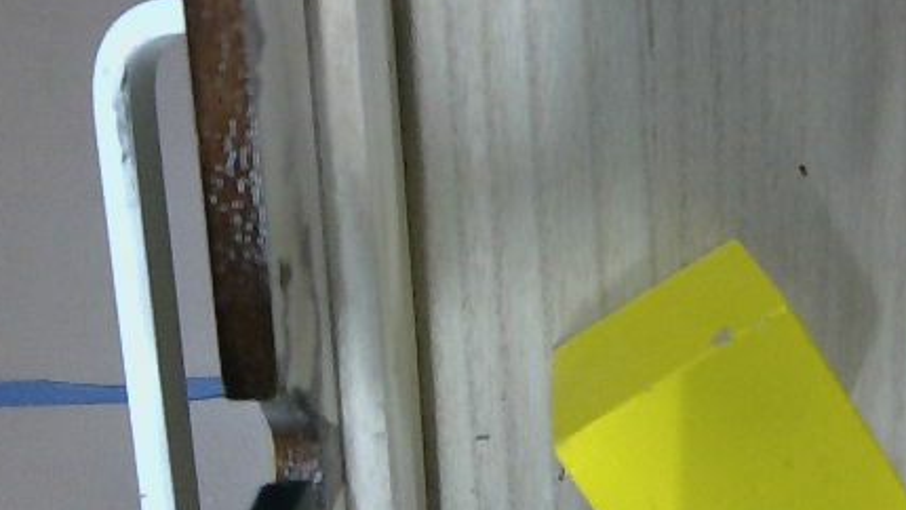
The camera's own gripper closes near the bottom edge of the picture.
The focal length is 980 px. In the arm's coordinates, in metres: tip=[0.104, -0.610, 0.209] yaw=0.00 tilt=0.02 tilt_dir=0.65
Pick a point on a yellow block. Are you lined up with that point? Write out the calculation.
Yellow block: at (708, 435)
Going straight down, the gripper lands at: (592, 422)
Error right in the picture: about 0.023 m
Error up in the picture: about -0.002 m
Picture right, in the arm's axes = (cos(yaw), sin(yaw)) = (cos(0.00), sin(0.00)) = (1.000, 0.000)
Picture up, in the arm's axes = (-sin(yaw), cos(yaw)) = (0.000, 1.000)
Move = error right * picture right + error up * picture up = 0.023 * (1.000, 0.000) + (-0.002) * (0.000, 1.000) = (0.023, -0.002) m
Target = tip + move = (0.104, -0.610) + (0.023, -0.002) = (0.127, -0.612) m
Distance to move = sqrt(0.023^2 + (-0.002)^2) = 0.023 m
Lined up (within 0.02 m)? 0.023 >= 0.02, so no
